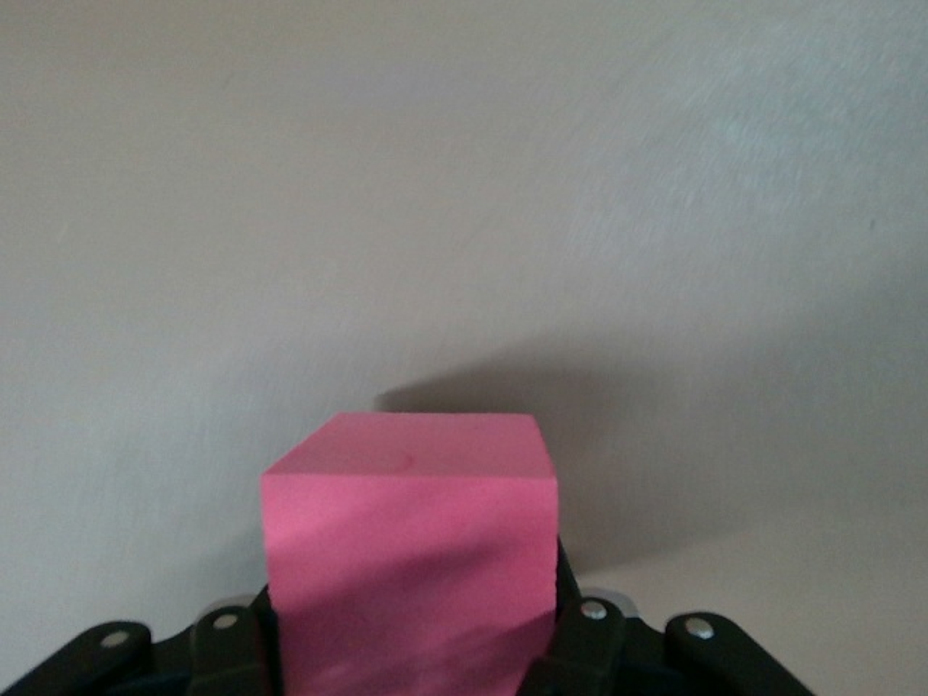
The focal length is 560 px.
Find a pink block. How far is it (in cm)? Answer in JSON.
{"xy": [411, 522], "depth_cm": 11.1}
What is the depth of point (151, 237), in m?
0.190
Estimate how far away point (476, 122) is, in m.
0.171
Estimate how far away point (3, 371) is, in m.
0.202
